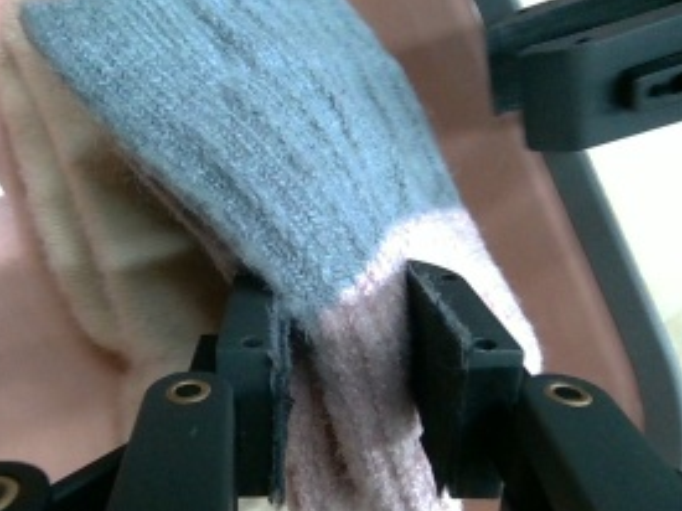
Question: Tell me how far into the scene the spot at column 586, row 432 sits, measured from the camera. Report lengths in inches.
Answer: 2.5

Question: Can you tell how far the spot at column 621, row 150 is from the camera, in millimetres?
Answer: 418

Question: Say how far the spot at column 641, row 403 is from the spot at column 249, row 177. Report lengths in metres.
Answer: 0.146

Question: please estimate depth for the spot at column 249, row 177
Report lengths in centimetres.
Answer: 9.1

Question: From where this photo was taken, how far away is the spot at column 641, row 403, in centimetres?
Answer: 17.1

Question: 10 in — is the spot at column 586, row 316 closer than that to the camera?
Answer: Yes.

